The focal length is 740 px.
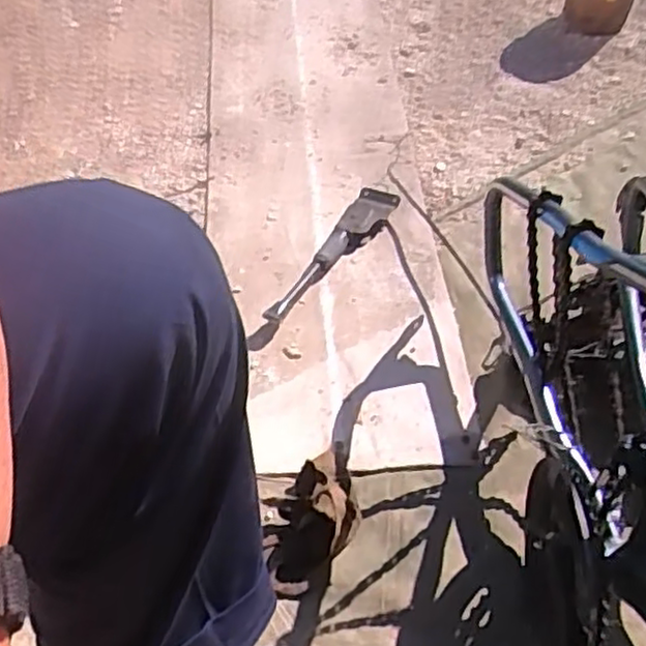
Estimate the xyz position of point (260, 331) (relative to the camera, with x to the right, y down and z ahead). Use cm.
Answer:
(-7.3, 1.1, 85.9)

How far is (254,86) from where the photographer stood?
1.18 metres

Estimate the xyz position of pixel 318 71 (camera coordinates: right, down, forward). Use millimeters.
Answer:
(-8, -388, 1160)

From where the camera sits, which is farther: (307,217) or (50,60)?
(50,60)

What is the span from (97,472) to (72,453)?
1.9cm

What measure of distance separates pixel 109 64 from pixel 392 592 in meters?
0.98

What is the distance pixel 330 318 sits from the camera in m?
0.88

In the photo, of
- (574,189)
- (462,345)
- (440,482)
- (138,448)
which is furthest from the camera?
(574,189)

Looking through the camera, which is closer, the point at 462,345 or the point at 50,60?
the point at 462,345

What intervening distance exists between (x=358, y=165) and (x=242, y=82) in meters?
0.29

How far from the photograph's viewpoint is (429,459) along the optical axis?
75.4 centimetres

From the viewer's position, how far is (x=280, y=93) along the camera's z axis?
1.14m

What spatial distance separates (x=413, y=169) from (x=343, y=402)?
390 mm

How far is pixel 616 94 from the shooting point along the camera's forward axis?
108.0 centimetres

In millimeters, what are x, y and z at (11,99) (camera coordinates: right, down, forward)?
(-501, -358, 1191)

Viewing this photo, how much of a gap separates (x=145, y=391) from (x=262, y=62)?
1.01 metres

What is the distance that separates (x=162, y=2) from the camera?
4.399 feet

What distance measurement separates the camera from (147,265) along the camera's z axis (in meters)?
0.31

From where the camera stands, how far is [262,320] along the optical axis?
33.99 inches

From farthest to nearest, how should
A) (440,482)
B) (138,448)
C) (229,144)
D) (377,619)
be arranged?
(229,144)
(440,482)
(377,619)
(138,448)

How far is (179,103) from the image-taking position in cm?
116.0

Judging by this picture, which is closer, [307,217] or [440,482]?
[440,482]

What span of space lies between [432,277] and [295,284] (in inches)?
6.52
